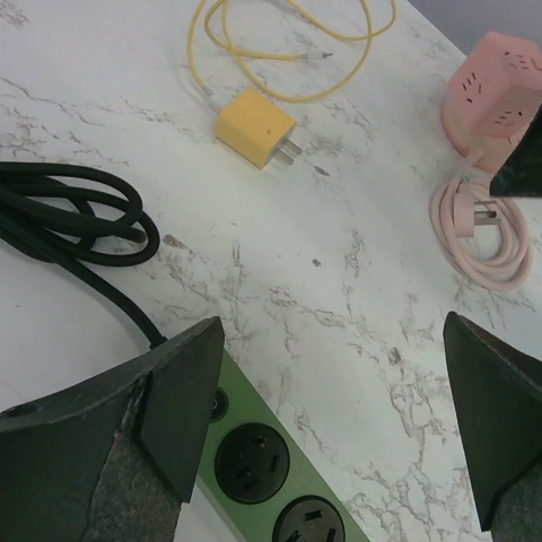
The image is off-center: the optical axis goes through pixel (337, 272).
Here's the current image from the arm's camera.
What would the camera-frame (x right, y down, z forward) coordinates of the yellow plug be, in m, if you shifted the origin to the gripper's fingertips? -0.054, -0.117, 0.154
